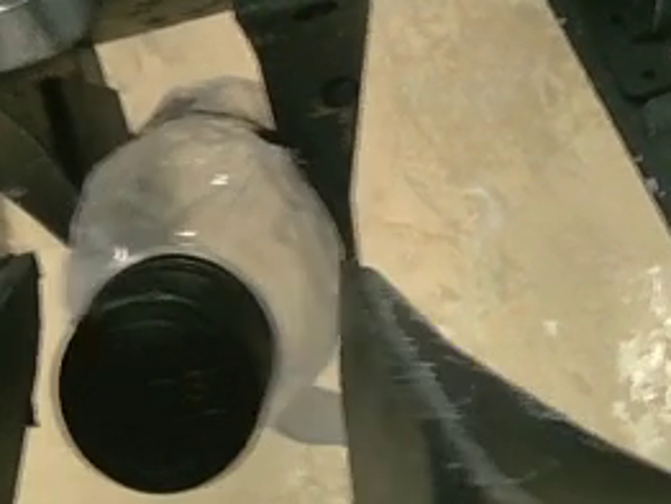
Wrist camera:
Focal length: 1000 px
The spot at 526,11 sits 584 mm from the camera.
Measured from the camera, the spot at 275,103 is 186 mm away.
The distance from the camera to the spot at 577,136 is 545 mm.
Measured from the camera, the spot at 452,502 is 78 mm away.
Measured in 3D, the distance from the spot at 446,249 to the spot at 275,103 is 363 mm.
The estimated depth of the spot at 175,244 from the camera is 156 mm.
